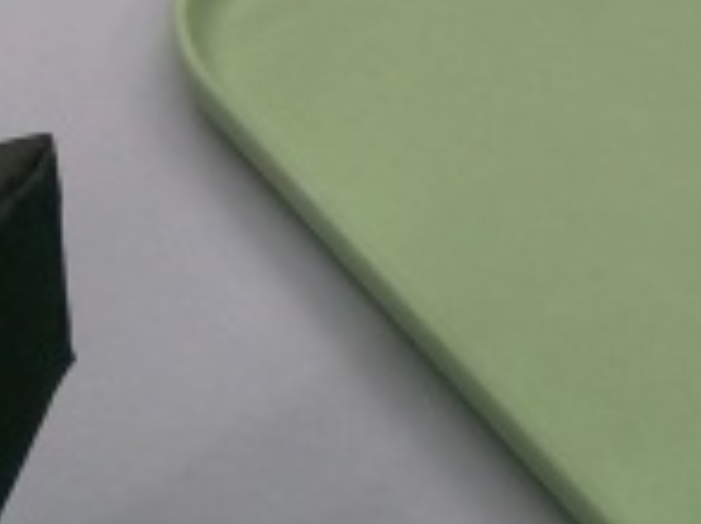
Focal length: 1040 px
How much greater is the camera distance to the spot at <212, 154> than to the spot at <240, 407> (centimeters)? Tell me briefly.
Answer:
It's 2.7 cm farther away.
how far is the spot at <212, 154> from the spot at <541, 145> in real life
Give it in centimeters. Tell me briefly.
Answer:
roughly 6.5 cm
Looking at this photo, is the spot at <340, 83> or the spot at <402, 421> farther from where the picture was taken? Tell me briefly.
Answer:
I think the spot at <340, 83>.
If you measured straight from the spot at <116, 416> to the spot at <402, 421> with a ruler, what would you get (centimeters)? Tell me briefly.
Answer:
4.7 cm or so.
